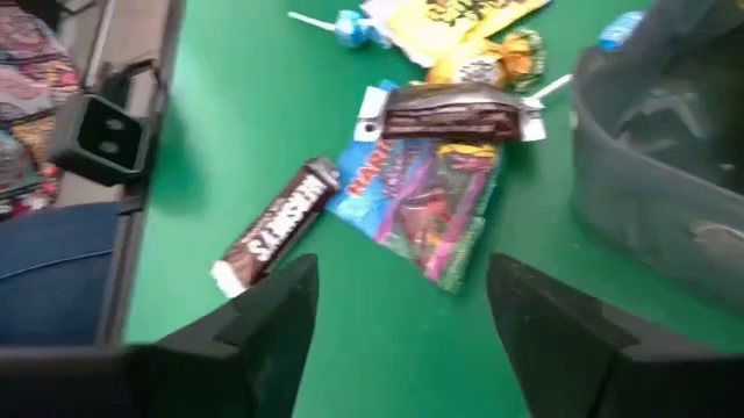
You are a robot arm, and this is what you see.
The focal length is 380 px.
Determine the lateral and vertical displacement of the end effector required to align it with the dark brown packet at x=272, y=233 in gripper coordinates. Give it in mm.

62 millimetres left; 27 millimetres down

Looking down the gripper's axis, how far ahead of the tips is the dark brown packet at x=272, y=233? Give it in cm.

about 8.5 centimetres

